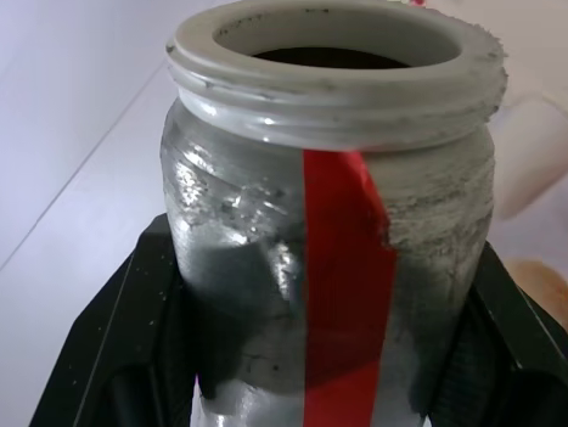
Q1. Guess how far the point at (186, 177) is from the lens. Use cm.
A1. 6.1cm.

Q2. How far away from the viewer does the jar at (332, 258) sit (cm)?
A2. I'd estimate 5.8cm.

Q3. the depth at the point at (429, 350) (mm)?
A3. 69mm, roughly.

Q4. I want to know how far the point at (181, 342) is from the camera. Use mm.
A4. About 72mm.

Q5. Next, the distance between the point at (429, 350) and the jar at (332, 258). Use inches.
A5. Best guess: 0.9in.

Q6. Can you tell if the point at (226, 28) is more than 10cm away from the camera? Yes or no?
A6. no

